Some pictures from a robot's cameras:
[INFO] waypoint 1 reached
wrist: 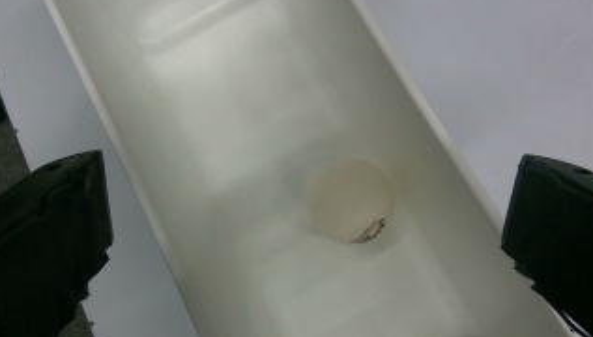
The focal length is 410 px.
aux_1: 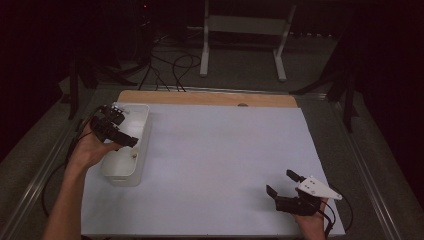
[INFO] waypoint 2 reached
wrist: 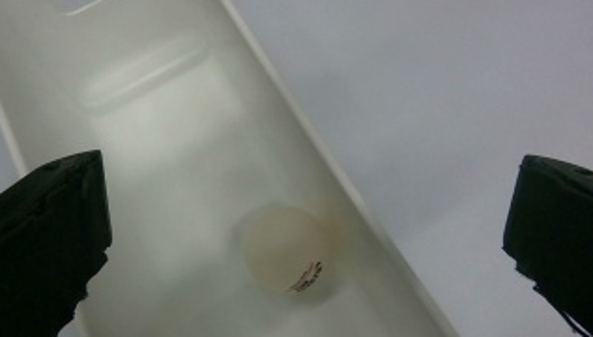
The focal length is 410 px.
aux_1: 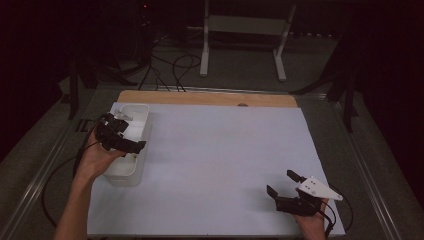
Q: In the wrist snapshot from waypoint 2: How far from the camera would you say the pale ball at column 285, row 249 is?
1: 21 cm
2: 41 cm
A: 1
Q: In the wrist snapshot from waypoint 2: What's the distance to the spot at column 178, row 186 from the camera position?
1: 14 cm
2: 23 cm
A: 2
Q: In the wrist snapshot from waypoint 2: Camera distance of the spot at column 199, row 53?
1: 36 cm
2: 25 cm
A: 2
